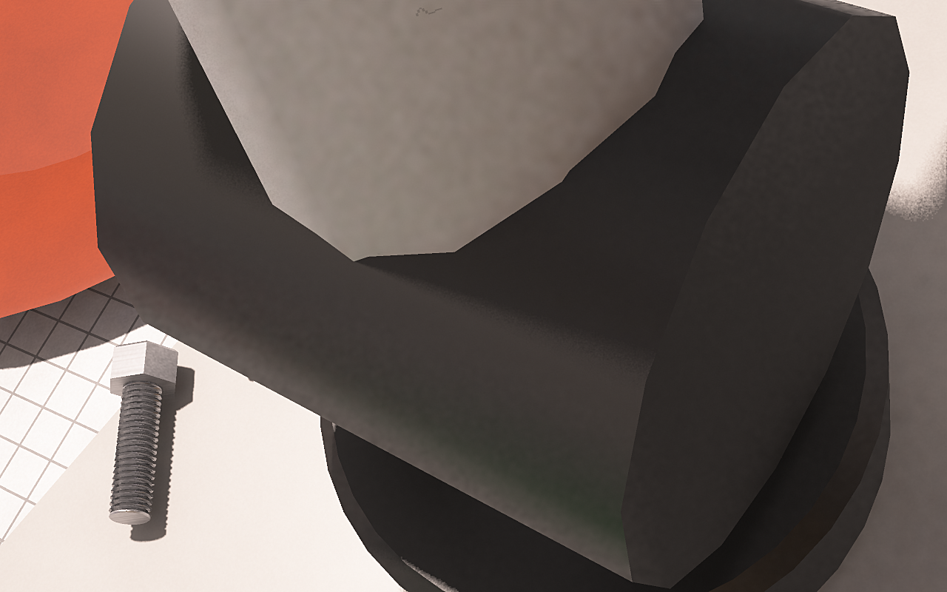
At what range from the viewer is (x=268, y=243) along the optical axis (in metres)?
0.18

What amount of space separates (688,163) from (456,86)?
0.100 ft

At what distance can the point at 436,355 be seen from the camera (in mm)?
173

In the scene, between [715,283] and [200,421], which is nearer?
[715,283]

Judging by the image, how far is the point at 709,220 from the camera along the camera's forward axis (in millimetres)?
153

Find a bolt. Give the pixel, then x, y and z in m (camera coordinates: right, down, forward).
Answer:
(138,424), at (-0.081, 0.031, 0.316)

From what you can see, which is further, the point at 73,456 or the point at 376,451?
the point at 73,456

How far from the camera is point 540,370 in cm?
16.4

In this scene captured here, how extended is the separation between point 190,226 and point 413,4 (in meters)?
0.07

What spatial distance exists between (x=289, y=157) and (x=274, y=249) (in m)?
0.02

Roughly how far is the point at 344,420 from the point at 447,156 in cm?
6.2

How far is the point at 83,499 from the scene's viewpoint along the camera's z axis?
1.064 ft

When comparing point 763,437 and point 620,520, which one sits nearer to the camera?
point 620,520

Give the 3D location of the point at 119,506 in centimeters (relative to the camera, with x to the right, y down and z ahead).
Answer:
(-8.3, 4.9, 30.6)

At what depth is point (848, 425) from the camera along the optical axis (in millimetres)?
242

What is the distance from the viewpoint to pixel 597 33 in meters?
0.15

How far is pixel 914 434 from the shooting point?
0.27 metres

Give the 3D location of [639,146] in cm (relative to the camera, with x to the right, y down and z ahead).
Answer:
(2.0, -1.8, 15.9)
